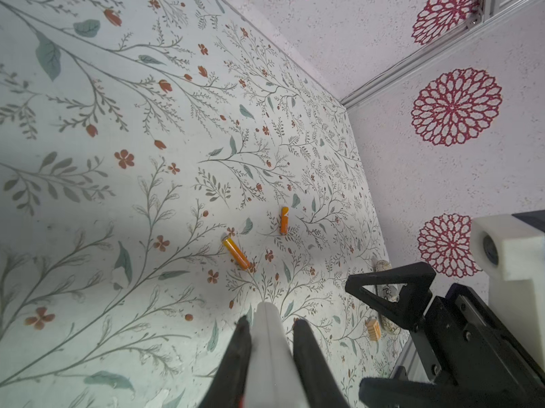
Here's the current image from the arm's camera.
How much more distant from the viewpoint is the spot at pixel column 512, row 199 than the spot at pixel column 202, row 382? Round it.
=> I'd say 0.37 m.
How much more distant from the viewpoint is the spot at pixel column 397, row 182 than the spot at pixel column 235, row 131? Round it.
=> I'd say 0.41 m.
How much more distant from the viewpoint is the spot at pixel column 411, row 188 than the spot at pixel column 72, row 120? Round it.
=> I'd say 0.53 m.
In this picture, how far from the camera is the spot at pixel column 100, row 217? Round it.
=> 0.18 m.
